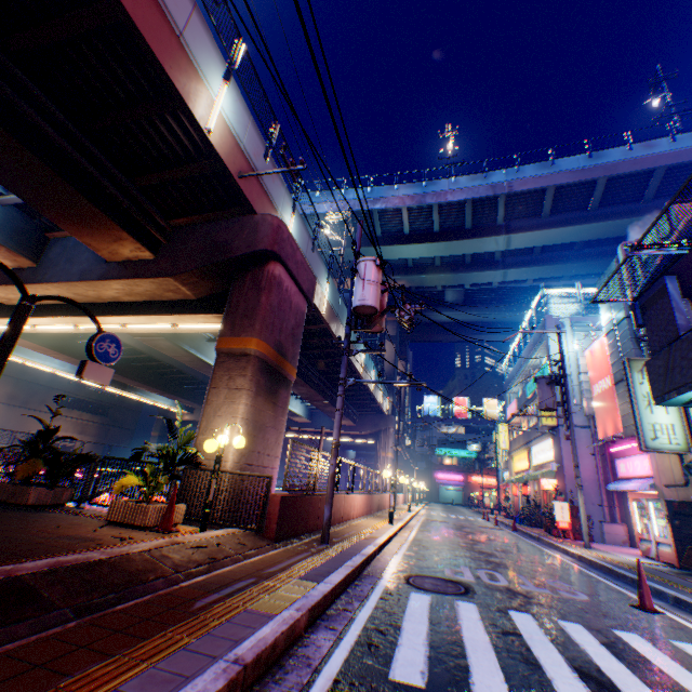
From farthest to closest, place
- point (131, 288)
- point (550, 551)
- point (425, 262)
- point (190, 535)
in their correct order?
point (425, 262) > point (550, 551) > point (131, 288) > point (190, 535)

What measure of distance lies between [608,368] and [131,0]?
71.2ft

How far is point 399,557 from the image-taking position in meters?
8.95

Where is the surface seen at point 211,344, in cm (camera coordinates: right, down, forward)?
(-901, -11, 2316)

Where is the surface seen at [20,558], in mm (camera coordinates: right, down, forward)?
(-3931, 2562, 4172)

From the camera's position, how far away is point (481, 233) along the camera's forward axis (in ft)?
103

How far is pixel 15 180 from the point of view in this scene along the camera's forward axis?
902cm

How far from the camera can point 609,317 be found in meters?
16.8

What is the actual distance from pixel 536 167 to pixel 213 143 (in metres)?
28.3

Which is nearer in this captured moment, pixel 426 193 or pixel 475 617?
pixel 475 617

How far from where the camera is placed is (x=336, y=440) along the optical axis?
9391 mm

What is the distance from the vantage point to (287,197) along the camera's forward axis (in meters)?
13.5

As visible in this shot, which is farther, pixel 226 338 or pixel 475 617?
pixel 226 338

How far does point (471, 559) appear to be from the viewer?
980 centimetres

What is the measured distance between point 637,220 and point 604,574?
28.8 metres

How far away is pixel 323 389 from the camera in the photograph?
2902 cm

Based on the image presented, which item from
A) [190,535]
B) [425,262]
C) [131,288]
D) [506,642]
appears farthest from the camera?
[425,262]

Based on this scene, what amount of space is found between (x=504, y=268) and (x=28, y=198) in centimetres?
3591

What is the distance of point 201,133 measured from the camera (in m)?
8.86

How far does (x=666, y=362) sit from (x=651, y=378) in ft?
2.57

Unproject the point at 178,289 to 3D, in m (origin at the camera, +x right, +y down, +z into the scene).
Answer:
(-5.75, -1.95, 11.91)

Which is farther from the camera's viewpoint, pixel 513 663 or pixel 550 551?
pixel 550 551

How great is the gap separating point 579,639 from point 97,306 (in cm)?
1662
